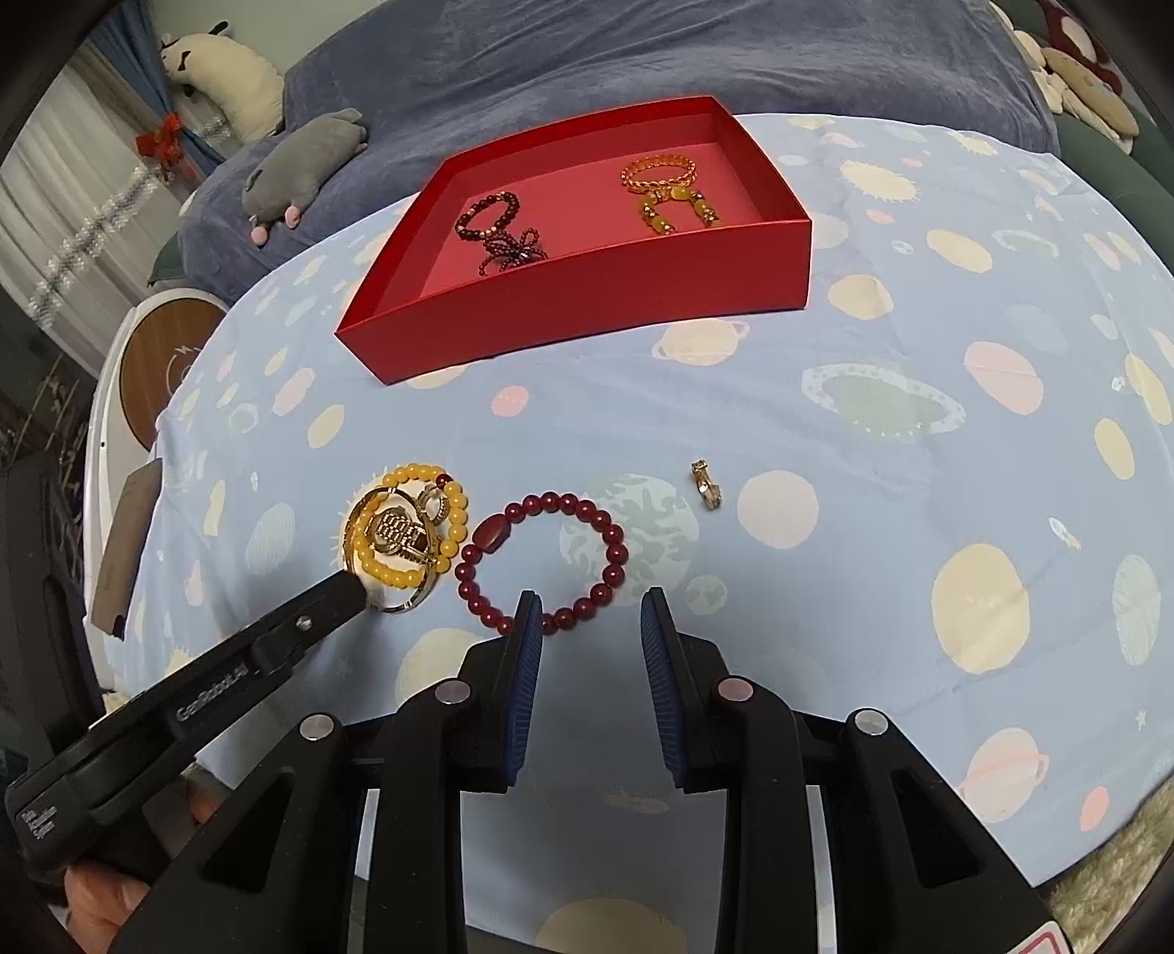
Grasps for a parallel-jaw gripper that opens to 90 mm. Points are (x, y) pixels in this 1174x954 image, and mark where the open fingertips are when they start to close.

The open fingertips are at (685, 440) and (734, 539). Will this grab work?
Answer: Yes

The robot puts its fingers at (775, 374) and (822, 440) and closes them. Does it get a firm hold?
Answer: No

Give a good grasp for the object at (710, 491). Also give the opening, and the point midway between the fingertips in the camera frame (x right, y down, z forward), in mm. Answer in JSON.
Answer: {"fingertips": [[671, 422], [748, 564]], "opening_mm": 64, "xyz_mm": [42, -3, 159]}

